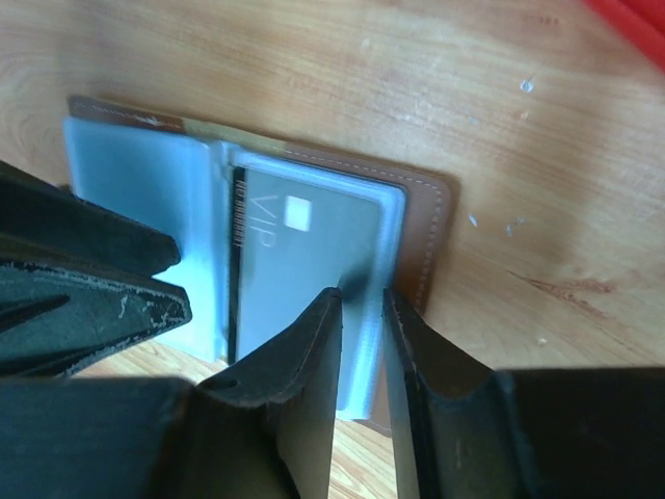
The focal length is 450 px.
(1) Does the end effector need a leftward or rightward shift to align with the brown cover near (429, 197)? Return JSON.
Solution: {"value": "right"}
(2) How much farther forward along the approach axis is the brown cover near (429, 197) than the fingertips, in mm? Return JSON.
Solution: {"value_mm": 19}
